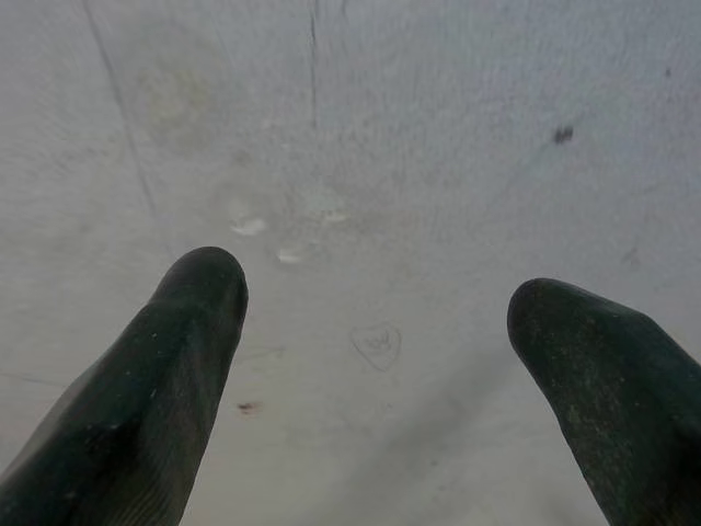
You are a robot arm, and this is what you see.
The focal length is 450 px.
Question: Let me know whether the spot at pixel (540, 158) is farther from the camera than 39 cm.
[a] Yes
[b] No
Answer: [b]

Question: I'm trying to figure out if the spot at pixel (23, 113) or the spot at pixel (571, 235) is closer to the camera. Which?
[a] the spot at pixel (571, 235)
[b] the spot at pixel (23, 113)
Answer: [b]

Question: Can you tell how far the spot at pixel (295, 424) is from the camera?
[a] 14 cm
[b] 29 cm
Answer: [b]

